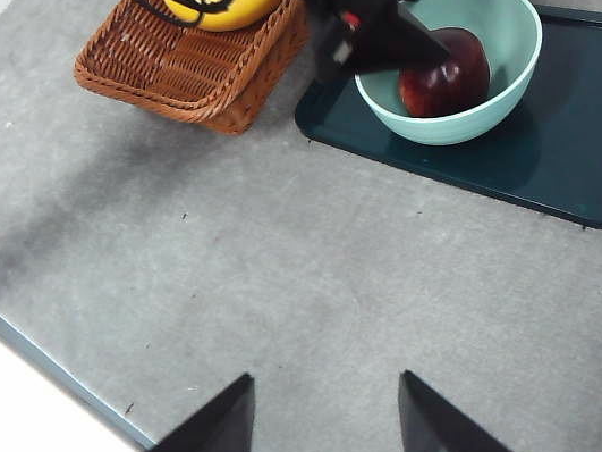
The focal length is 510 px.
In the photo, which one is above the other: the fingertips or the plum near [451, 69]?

The plum near [451, 69]

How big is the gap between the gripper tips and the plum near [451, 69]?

About 26.7 centimeters

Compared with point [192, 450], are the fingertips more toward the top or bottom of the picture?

Top

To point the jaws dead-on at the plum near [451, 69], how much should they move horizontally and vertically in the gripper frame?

Right: 8.1 centimeters, then up: 7.1 centimeters

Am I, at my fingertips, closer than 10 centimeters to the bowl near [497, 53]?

No

